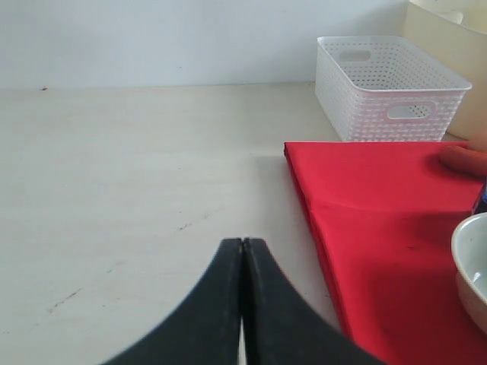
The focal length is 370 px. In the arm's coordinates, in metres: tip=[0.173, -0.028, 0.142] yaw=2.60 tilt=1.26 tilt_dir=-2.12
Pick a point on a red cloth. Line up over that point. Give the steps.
Red cloth: at (380, 198)
Spot straight below the gripper: below the image
Gap right in the image ≈ 0.147 m
Gap up in the image ≈ 0.217 m
Image right, in the arm's axes = (cos(yaw), sin(yaw)) = (cos(2.60), sin(2.60)) = (-0.857, 0.516)
Image up, in the arm's axes = (-sin(yaw), cos(yaw)) = (-0.516, -0.857)
Move = gap right * image right + gap up * image up = 0.147 * (-0.857, 0.516) + 0.217 * (-0.516, -0.857) = (-0.238, -0.110) m
Goal = tip + move = (0.173, -0.028) + (-0.238, -0.110) = (-0.065, -0.138) m
Distance to move = sqrt((-0.238)^2 + (-0.110)^2) = 0.262 m
Lined up already (within 0.02 m)? 0.262 >= 0.02, so no
